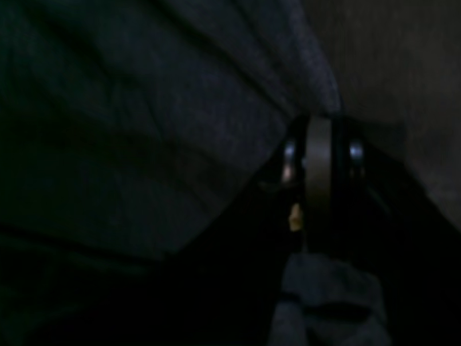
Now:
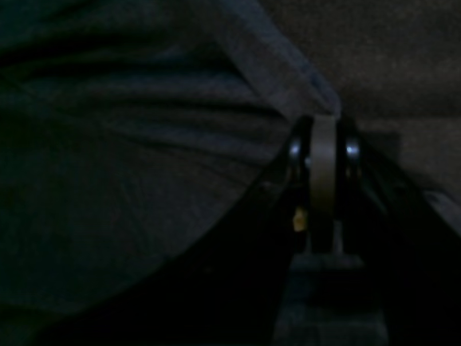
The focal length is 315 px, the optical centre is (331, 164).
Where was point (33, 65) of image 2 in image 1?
out of view
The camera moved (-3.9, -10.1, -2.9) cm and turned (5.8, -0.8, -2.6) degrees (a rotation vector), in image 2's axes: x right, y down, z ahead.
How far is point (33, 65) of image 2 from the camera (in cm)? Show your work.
Same point in image 1: out of view, so can't triangulate
Estimated depth ≈ 12.7 cm
